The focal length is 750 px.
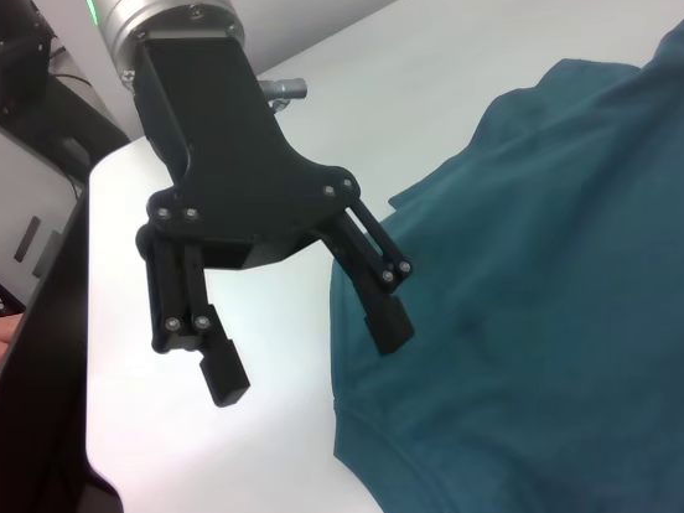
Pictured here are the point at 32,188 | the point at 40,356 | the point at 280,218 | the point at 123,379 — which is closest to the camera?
the point at 280,218

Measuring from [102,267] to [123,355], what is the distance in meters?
0.120

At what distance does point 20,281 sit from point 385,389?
1.436 meters

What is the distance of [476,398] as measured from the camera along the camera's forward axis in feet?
1.197

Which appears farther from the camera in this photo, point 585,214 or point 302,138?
point 302,138

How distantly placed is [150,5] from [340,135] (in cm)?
31.2

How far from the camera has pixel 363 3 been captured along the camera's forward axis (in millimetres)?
769

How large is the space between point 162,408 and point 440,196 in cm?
21.1

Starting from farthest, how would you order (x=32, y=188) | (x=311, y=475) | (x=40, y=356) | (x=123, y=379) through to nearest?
(x=32, y=188) → (x=40, y=356) → (x=123, y=379) → (x=311, y=475)

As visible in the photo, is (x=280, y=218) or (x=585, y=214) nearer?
(x=280, y=218)

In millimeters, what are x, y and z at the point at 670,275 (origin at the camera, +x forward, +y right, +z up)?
(372, 163, -9)

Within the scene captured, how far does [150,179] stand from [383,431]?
0.395 m

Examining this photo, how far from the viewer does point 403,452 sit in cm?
36.1

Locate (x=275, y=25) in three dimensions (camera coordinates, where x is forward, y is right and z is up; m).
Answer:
(0.761, -0.067, 0.233)

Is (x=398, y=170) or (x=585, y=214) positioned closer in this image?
(x=585, y=214)

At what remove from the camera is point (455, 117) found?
1.820 ft

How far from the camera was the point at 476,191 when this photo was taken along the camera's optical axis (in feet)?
1.451

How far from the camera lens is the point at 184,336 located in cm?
24.4

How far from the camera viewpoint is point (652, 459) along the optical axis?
0.309 metres

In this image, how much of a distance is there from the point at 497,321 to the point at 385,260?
12.7 cm

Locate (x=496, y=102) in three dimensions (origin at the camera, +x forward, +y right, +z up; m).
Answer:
(0.526, 0.108, 0.108)

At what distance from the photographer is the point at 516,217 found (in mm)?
429

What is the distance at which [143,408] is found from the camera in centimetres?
45.8
